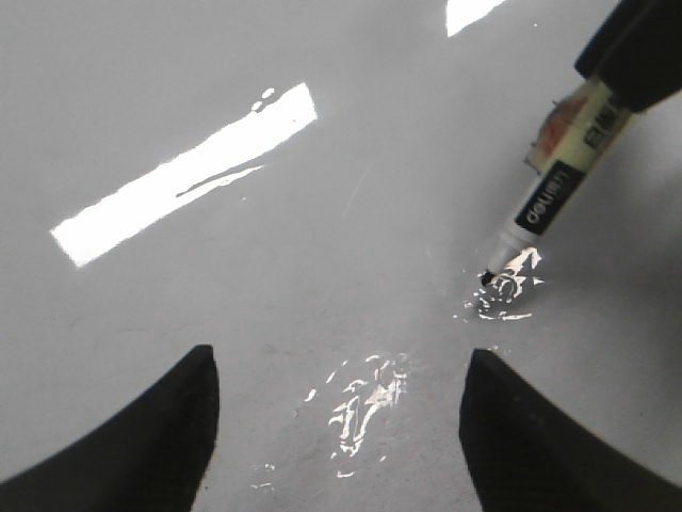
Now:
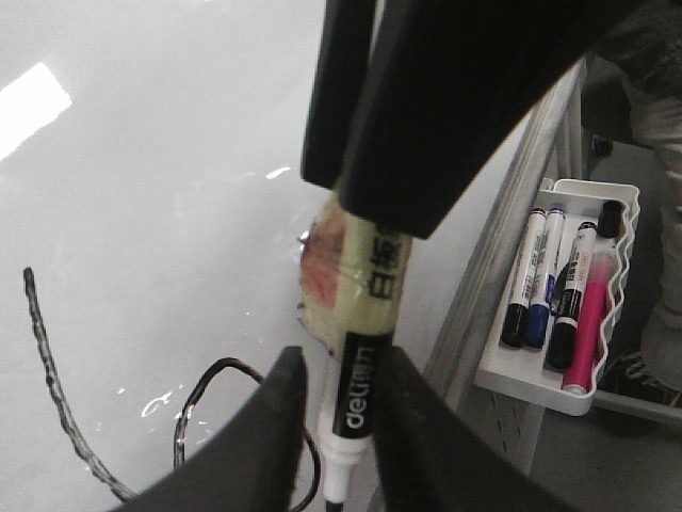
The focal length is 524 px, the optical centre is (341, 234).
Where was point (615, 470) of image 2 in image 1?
out of view
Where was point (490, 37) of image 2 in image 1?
moved
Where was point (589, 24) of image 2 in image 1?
moved
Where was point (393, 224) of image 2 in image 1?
moved
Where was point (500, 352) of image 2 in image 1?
out of view
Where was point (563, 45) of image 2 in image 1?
moved
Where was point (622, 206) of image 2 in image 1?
out of view
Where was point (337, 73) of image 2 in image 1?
moved
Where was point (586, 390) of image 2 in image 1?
out of view
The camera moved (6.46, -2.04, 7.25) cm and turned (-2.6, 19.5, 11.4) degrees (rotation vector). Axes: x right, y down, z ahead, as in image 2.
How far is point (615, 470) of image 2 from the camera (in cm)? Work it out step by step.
Same point in image 1: out of view, so can't triangulate
Estimated depth ≈ 95.6 cm
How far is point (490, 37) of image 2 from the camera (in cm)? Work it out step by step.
Same point in image 1: it moved, so can't triangulate
Estimated depth ≈ 8.8 cm
